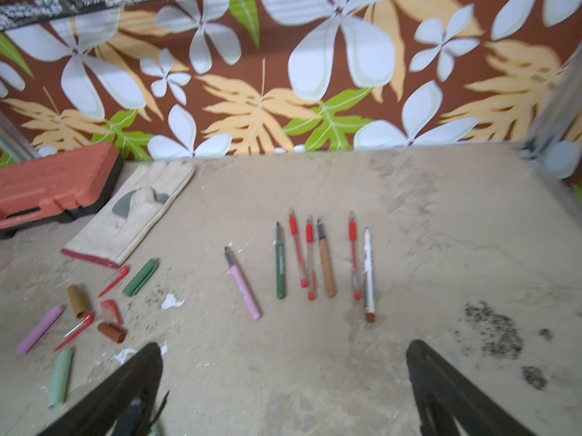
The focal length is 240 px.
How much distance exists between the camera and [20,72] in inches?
19.66

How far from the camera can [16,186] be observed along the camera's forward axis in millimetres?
463

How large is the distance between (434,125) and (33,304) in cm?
74.6

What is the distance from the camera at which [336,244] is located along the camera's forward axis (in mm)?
364

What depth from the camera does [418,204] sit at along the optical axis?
0.398 metres

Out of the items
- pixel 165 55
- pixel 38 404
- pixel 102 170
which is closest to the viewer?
pixel 38 404

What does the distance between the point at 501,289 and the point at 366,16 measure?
0.407 metres

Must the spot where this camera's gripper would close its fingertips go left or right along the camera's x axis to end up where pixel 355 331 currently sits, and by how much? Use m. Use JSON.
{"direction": "right", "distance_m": 0.077}

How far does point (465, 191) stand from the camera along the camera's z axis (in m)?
0.406

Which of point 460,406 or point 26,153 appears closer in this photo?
point 460,406

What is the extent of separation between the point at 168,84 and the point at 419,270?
1.810 ft

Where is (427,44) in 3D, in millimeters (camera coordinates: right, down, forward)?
(224, -266, 411)

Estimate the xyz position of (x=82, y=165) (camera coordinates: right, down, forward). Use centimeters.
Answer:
(-42.9, -10.1, 48.5)

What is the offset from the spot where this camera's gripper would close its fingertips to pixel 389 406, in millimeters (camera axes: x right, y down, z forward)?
(96, 116, 141)

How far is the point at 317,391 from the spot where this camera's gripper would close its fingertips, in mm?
193

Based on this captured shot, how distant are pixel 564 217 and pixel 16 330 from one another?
30.44 inches

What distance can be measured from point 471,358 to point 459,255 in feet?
0.403

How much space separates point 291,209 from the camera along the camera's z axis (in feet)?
1.376

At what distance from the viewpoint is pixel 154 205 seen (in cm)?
44.0

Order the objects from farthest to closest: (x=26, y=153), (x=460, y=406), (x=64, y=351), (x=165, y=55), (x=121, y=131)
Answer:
(x=26, y=153)
(x=121, y=131)
(x=165, y=55)
(x=64, y=351)
(x=460, y=406)

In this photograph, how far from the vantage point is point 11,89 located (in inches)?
20.81

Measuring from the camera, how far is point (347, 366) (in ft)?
0.855

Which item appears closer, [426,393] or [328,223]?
[426,393]

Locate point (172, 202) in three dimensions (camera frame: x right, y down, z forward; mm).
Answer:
(-230, -27, 467)

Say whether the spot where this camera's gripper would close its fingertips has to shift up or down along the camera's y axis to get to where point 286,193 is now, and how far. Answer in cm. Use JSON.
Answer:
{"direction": "up", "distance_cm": 9.2}

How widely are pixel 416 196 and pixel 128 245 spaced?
0.475 m

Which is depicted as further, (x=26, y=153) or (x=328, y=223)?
(x=26, y=153)
